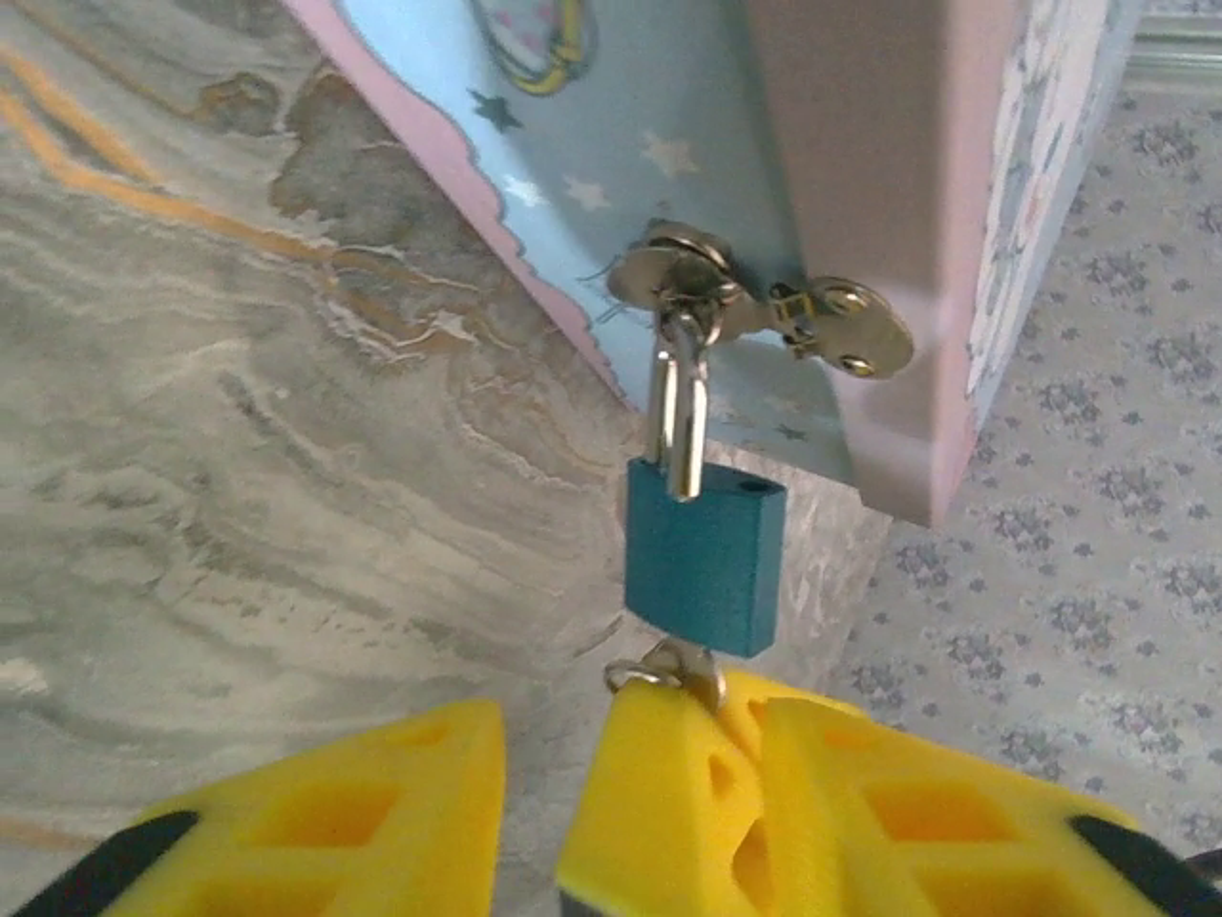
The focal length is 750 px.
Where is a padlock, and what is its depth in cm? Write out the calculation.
Pixel: (707, 524)
Opposite edges: (628, 478), (786, 489)
Span in pixels = sqrt((786 - 628)^2 + (489 - 478)^2) = 158 px
True span ≈ 2.2 cm
Distance from the camera = focal length * true span / span in pixels = 750 * 2.2 / 158 = 10.4 cm
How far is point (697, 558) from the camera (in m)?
0.105
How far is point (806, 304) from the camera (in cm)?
8.7
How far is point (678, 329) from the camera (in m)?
0.094
